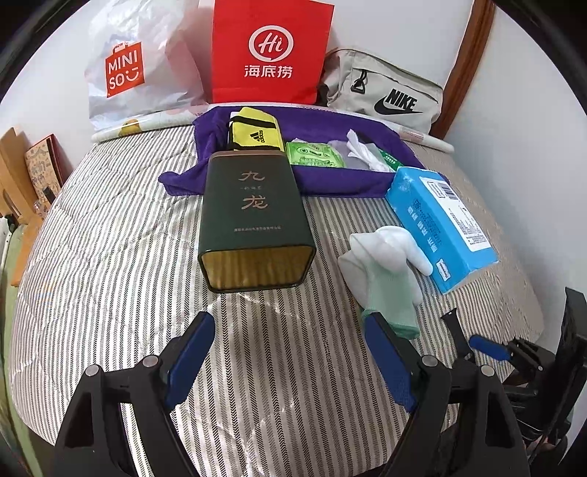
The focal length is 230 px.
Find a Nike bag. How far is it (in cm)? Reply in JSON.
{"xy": [389, 95], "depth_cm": 38.2}
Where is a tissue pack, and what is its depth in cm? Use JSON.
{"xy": [440, 224], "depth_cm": 19.9}
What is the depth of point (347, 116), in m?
0.38
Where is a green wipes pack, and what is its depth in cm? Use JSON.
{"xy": [314, 154], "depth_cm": 26.8}
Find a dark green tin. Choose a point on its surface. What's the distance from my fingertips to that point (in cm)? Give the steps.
Where the fingertips would meet: pixel (289, 312), depth ≈ 13.1 cm
Dark green tin: pixel (253, 217), depth ≈ 15.2 cm
Forward = object depth - fingertip depth = 15.2 - 13.1 = 2.1 cm
Right of the fingertips ≈ -2.5 cm
Down from the fingertips ≈ -6.0 cm
Distance = √(forward² + right² + down²) = √(2.1² + (-2.5)² + (-6.0)²) = 6.8 cm
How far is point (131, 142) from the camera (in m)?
0.30
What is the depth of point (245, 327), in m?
0.17
